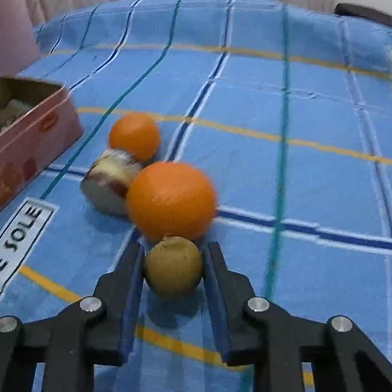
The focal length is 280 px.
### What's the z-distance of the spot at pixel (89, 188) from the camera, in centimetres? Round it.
Depth: 15cm.

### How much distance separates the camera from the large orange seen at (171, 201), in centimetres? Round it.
Its depth is about 13cm.

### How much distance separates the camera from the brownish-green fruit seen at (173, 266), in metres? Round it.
The brownish-green fruit seen at (173, 266) sits about 0.11m away.

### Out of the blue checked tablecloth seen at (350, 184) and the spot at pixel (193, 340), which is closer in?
the spot at pixel (193, 340)

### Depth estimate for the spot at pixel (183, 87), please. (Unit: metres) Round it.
I'd say 0.26m.

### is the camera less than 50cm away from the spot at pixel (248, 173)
yes

